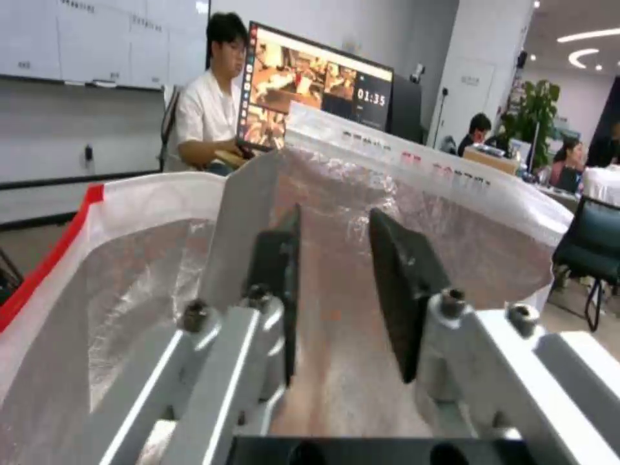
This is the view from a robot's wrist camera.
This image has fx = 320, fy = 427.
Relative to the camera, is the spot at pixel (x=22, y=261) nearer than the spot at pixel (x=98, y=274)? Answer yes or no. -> no
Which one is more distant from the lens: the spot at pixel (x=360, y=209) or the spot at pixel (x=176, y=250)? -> the spot at pixel (x=360, y=209)
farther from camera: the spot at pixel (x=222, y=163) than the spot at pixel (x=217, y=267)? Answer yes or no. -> yes
